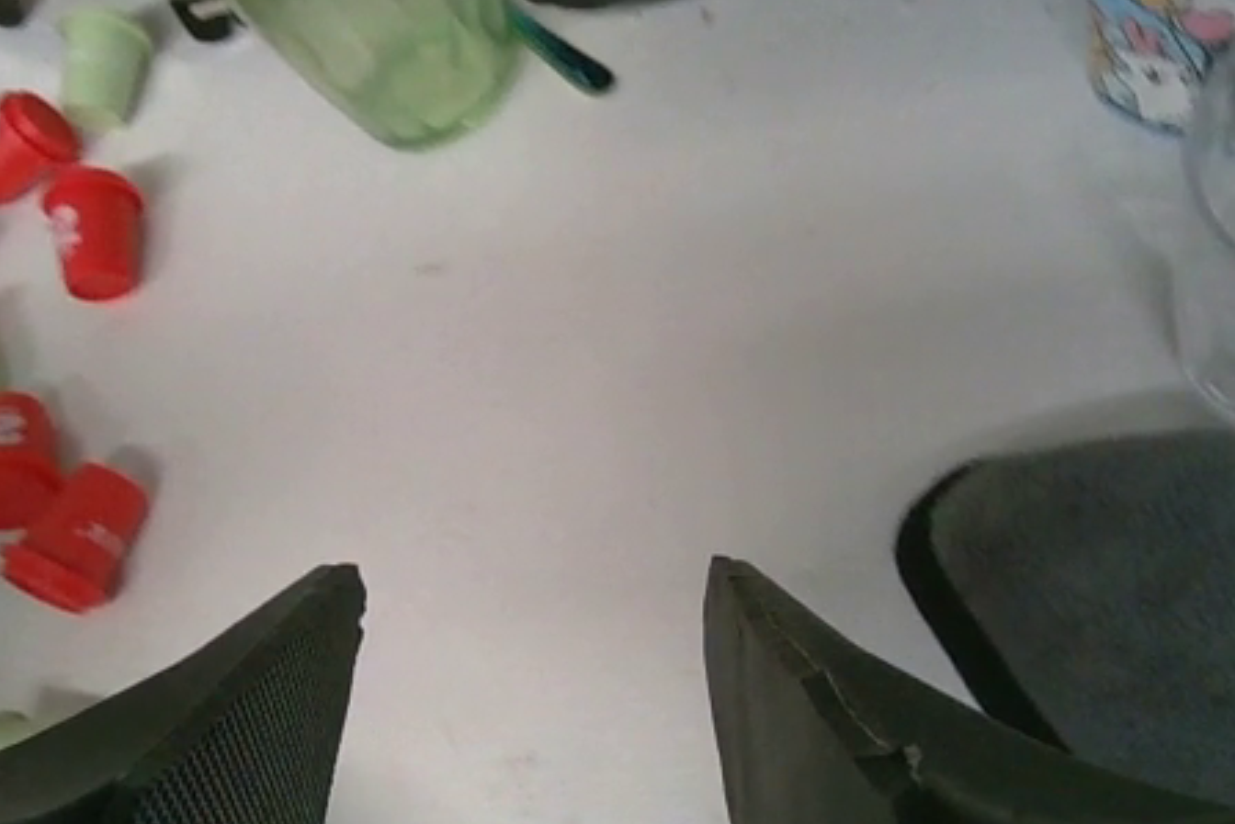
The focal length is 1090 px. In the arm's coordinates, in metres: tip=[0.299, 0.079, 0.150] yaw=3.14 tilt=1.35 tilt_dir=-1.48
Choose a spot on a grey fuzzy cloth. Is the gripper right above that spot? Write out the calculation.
Grey fuzzy cloth: pixel (1175, 607)
Spot straight below the gripper: (722, 770)
Offset right in the image ≈ 0.097 m
Offset up in the image ≈ 0.014 m
Image right, in the arm's axes = (cos(yaw), sin(yaw)) = (cos(3.14), sin(3.14)) = (-1.000, 0.002)
Image up, in the arm's axes = (-sin(yaw), cos(yaw)) = (-0.002, -1.000)
Move = offset right · image right + offset up · image up = 0.097 · (-1.000, 0.002) + 0.014 · (-0.002, -1.000) = (-0.097, -0.014) m
New position = tip + move = (0.299, 0.079) + (-0.097, -0.014) = (0.202, 0.065) m
Length of the move = √((-0.097)² + (-0.014)²) = 0.098 m
Lined up (within 0.02 m)? 0.098 ≥ 0.02, so no
